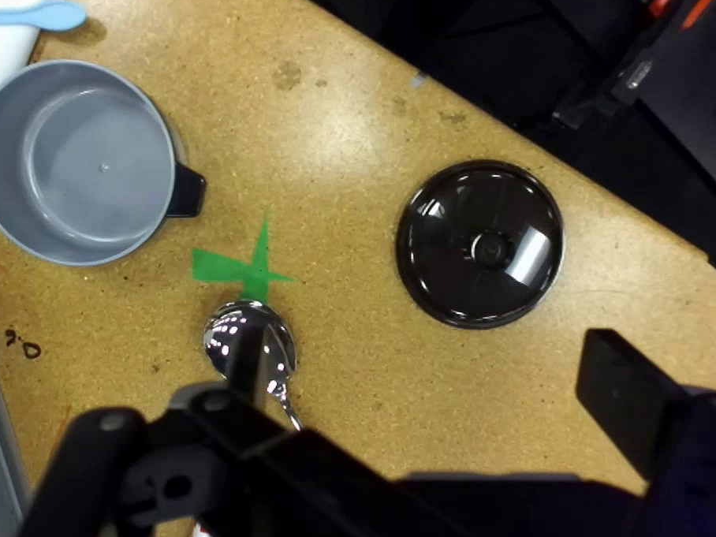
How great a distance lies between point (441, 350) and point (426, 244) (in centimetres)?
8.5

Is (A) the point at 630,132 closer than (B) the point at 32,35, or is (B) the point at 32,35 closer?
(B) the point at 32,35

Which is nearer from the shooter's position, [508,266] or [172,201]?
[172,201]

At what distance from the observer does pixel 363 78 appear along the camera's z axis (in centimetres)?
41.0

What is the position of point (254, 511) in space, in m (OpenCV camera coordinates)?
(-0.018, 0.041, 0.096)

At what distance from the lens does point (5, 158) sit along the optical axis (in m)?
0.370

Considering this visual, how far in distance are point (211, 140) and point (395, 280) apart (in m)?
0.167

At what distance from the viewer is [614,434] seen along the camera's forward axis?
146mm

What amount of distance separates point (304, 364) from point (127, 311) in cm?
13.8

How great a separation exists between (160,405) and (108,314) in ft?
0.262

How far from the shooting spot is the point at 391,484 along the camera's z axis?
0.087 metres

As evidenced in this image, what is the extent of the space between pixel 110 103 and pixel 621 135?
41.18 inches

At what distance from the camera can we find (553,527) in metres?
0.087

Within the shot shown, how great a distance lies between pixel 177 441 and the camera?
0.109 metres

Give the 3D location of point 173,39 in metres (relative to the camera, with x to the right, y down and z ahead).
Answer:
(-0.127, -0.158, 0.392)

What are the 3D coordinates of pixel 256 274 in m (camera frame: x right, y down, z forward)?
(-0.075, 0.004, 0.424)

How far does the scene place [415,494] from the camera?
0.274ft

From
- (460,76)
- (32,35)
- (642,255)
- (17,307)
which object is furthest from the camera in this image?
(460,76)

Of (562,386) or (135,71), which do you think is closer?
(135,71)

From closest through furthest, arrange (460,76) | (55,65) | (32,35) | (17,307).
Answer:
(55,65)
(32,35)
(17,307)
(460,76)

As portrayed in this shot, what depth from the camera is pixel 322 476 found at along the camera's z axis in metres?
0.086

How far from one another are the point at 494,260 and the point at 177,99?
25.1cm

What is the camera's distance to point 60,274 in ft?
1.343
